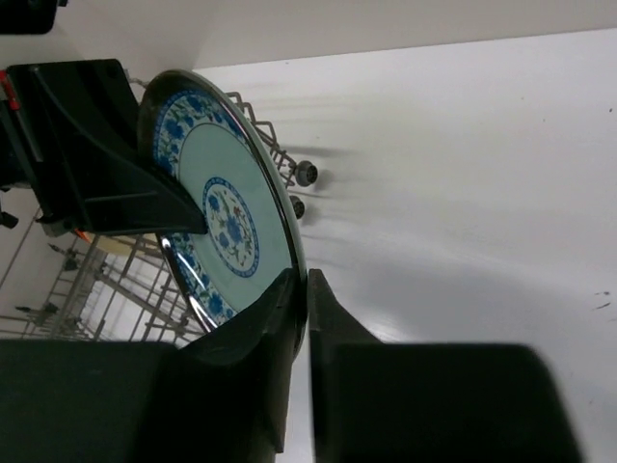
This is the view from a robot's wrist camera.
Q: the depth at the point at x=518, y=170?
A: I'd say 40.1 centimeters.
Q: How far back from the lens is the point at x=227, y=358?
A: Depth: 6.6 centimeters.
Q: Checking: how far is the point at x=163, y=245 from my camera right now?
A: Its depth is about 24.9 centimeters.
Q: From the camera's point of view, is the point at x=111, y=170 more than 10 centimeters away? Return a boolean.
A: True
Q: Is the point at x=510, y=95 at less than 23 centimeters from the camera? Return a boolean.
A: False
